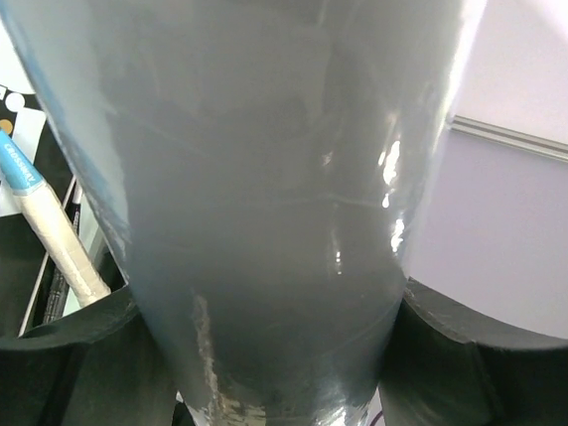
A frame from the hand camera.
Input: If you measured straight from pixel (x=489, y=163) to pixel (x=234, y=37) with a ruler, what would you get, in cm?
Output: 98.4 centimeters
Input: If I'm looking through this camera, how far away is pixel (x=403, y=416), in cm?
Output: 9.6 centimeters
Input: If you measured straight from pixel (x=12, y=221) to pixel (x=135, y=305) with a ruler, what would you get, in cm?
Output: 27.0 centimeters
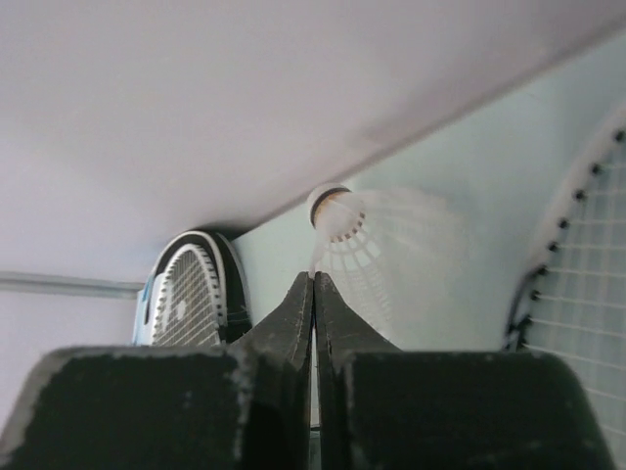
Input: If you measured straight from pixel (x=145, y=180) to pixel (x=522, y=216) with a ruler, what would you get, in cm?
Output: 25.3 centimeters
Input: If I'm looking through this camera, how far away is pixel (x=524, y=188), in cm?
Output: 15.0 centimeters
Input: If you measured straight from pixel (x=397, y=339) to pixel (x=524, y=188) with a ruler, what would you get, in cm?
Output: 9.1 centimeters
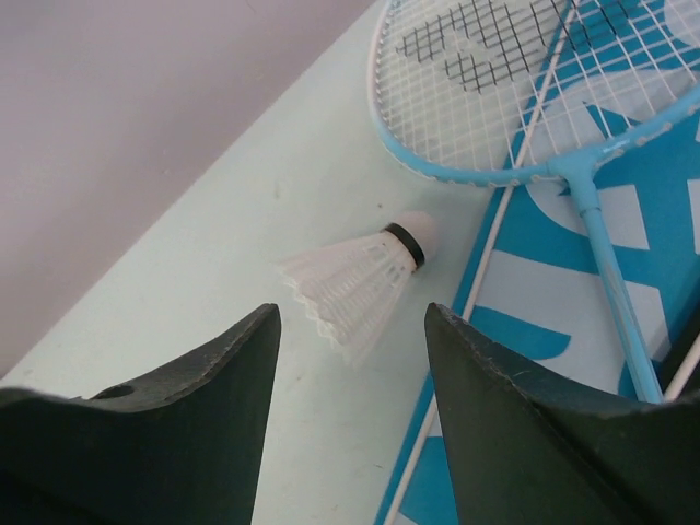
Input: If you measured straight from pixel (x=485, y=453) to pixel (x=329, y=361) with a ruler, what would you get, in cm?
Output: 13.9 centimeters
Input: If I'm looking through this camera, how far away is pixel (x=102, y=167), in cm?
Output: 33.5 centimeters
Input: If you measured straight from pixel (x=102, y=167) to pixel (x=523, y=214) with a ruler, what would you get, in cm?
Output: 31.4 centimeters
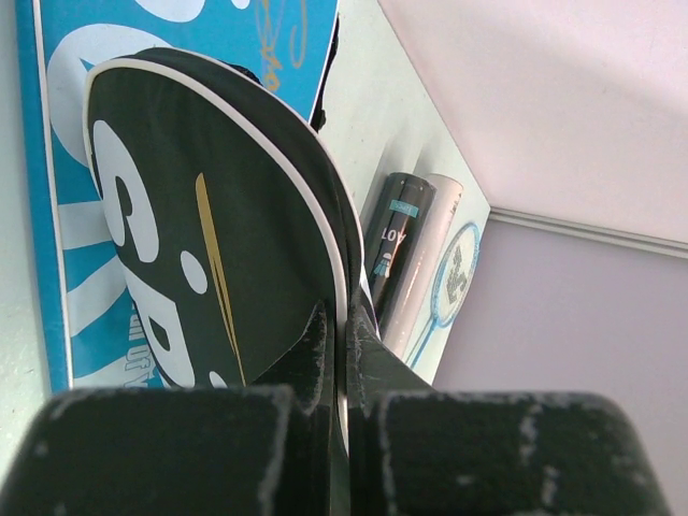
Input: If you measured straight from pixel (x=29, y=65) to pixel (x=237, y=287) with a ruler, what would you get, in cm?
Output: 17.4 centimeters
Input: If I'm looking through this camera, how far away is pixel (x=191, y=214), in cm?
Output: 17.5 centimeters
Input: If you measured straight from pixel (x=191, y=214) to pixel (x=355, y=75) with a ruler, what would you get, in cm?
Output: 34.6 centimeters
